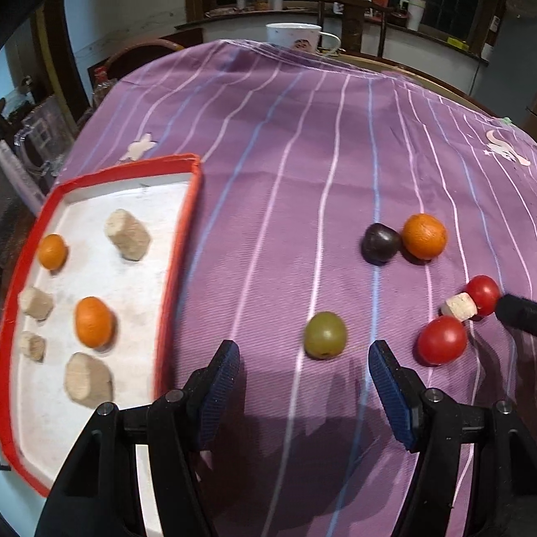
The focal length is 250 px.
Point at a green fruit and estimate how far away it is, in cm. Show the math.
Location: (324, 335)
Opposite edges: (325, 311), (325, 359)
Apparent size = 359 - 311 = 48 px
True size ~ 2.8 cm
Depth = focal length * true size / apparent size = 250 * 2.8 / 48 = 14.6 cm
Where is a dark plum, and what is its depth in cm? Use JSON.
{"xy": [380, 244], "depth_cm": 17.1}
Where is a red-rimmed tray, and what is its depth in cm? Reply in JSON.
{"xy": [181, 247], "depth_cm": 15.2}
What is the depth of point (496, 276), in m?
0.186
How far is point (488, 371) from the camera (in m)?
0.146
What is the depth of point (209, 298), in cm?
16.1
